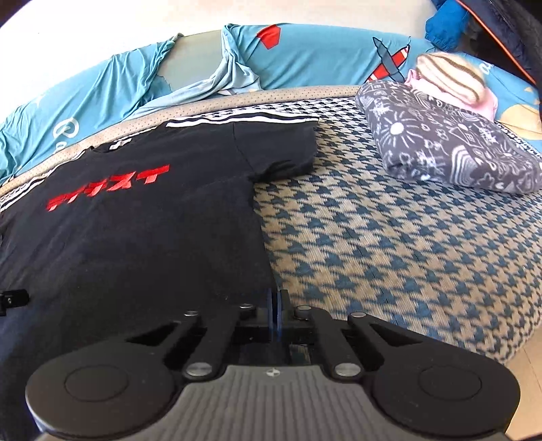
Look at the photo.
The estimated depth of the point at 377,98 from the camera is 28 centimetres.
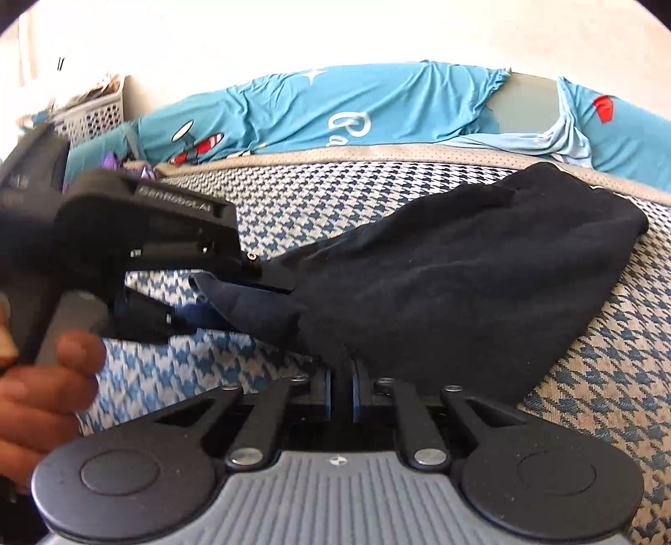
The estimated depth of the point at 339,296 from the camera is 23 centimetres.
